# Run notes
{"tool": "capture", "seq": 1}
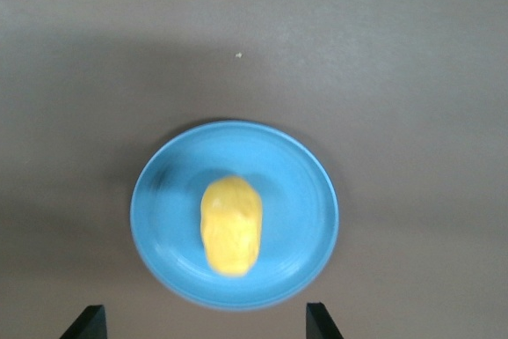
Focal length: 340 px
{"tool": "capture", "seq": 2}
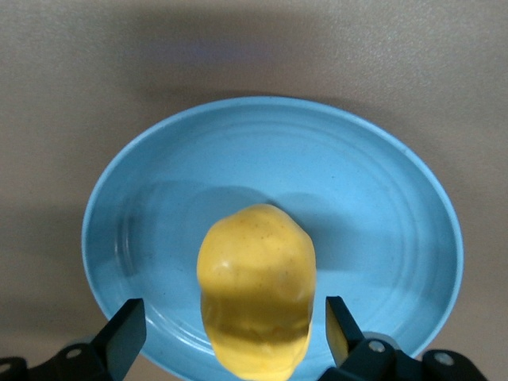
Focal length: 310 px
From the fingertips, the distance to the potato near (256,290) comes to 42 mm.
